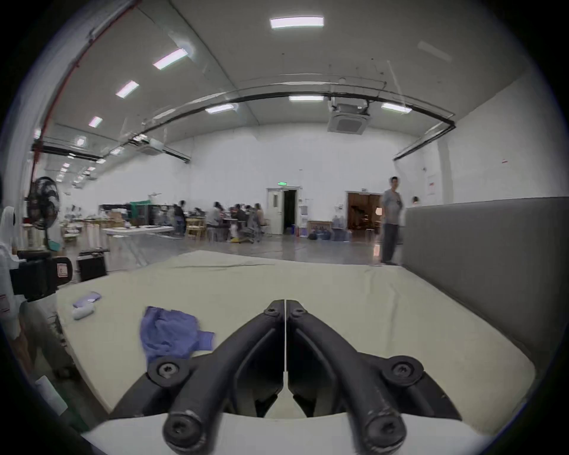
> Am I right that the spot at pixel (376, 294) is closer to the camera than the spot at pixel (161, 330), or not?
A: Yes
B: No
B: No
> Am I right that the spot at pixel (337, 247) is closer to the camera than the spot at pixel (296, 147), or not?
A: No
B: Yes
B: Yes
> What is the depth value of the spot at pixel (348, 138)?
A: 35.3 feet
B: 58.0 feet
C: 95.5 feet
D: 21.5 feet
D: 21.5 feet
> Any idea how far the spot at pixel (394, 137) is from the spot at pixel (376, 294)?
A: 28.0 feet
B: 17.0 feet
A: 28.0 feet
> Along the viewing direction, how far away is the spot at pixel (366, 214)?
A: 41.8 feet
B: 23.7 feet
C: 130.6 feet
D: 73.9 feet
B: 23.7 feet
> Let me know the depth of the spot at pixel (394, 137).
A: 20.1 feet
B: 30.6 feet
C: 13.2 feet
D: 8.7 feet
A: 20.1 feet
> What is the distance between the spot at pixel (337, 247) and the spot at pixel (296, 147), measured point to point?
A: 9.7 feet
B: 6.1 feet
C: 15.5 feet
C: 15.5 feet
